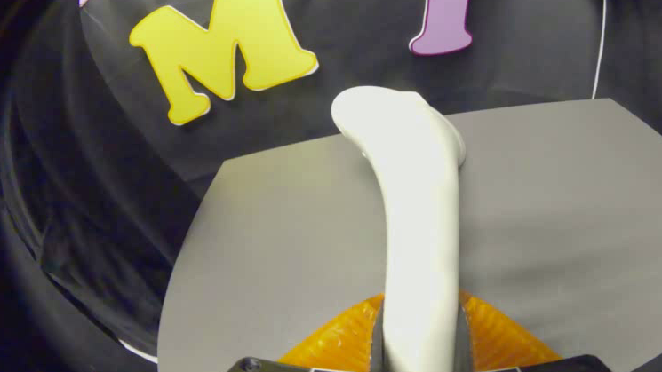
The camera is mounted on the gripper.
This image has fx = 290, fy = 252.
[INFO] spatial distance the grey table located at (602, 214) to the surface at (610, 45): 58.5 cm
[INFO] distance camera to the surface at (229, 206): 27.1 cm
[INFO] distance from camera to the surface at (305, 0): 43.8 cm
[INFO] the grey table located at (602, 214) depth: 13.0 cm
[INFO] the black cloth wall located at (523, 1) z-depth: 37.5 cm
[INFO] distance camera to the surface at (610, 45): 31.5 cm
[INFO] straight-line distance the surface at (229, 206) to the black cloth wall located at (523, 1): 67.8 cm
